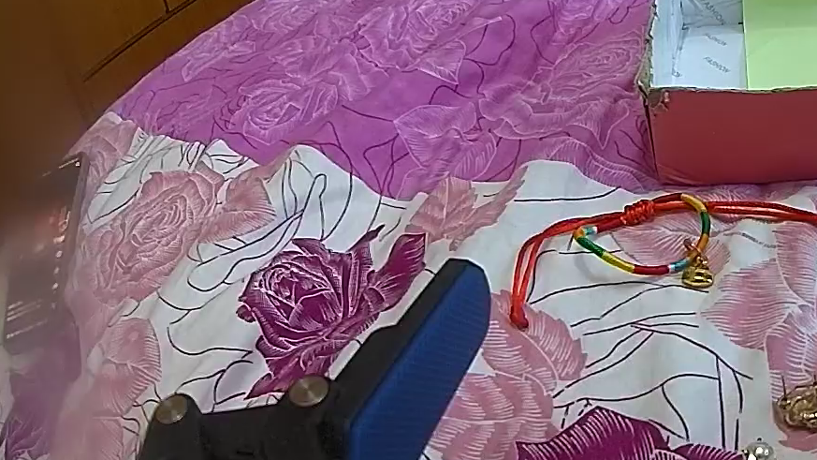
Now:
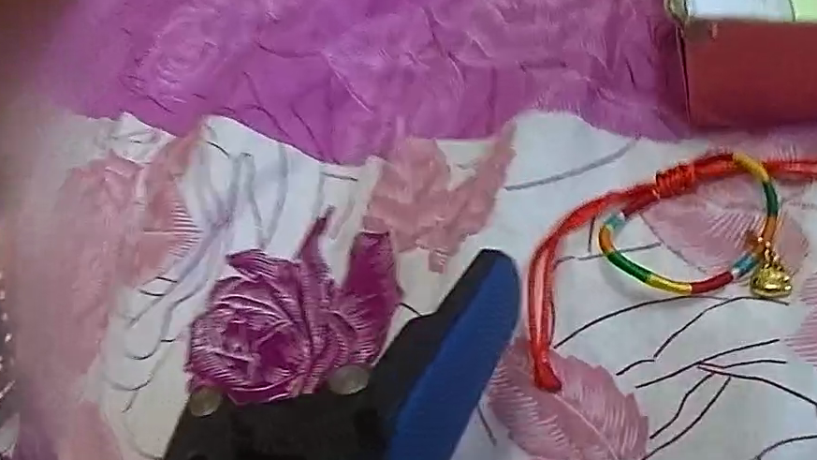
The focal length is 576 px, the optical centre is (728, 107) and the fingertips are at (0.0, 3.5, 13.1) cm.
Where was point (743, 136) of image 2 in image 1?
[696, 189]
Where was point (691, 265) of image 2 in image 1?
[640, 261]
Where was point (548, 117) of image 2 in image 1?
[552, 164]
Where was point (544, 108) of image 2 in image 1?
[549, 158]
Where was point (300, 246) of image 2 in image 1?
[353, 245]
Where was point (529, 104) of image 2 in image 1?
[539, 155]
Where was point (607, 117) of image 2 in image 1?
[596, 171]
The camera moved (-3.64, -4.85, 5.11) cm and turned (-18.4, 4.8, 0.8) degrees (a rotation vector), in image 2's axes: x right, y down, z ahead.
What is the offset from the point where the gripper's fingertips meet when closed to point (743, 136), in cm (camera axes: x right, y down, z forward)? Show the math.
Same point in image 1: (696, 189)
Lens distortion: small
Corrected for the turn = (696, 189) rotated by (18.4, -4.8, -0.8) degrees = (646, 3)
Shift in y = 3 - 136 = -133 px
Pixels from centre = 3 - 107 = -104 px
Depth = (focal length × move down - pixels from centre × move ahead) / shift = (576 × (-4.85) - (-104) × 5.11) / (-133) = (-2793.6 - (-531.44)) / (-133) = -2262.16 / (-133) = 17.0 cm
Right of the camera = (x - centre x) × depth / focal length = (743 - 728) × 17.0 / 576 = 0.4 cm
Down from the camera = (y - centre y) × depth / focal length = (136 - 107) × 17.0 / 576 = 0.9 cm
Offset = (right, down, depth) - fingertips = (0.4, 0.9, 17.0) - (0.0, 3.5, 13.1) = (0.4, -2.6, 3.9) cm
Between the fingers? no
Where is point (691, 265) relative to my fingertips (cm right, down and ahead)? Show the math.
Same point in image 1: (640, 261)
Lens distortion: small
Corrected for the turn = (640, 261) rotated by (18.4, -4.8, -0.8) degrees = (594, 75)
Shift in y = 75 - 265 = -190 px
Pixels from centre = 75 - 107 = -32 px
Depth = (focal length × move down - pixels from centre × move ahead) / shift = (576 × (-4.85) - (-32) × 5.11) / (-190) = (-2793.6 - (-163.52)) / (-190) = -2630.08 / (-190) = 13.8 cm
Right of the camera = (x - centre x) × depth / focal length = (691 - 728) × 13.8 / 576 = -0.9 cm
Down from the camera = (y - centre y) × depth / focal length = (265 - 107) × 13.8 / 576 = 3.8 cm
Offset = (right, down, depth) - fingertips = (-0.9, 3.8, 13.8) - (0.0, 3.5, 13.1) = (-0.9, 0.3, 0.7) cm
Between the fingers? maybe
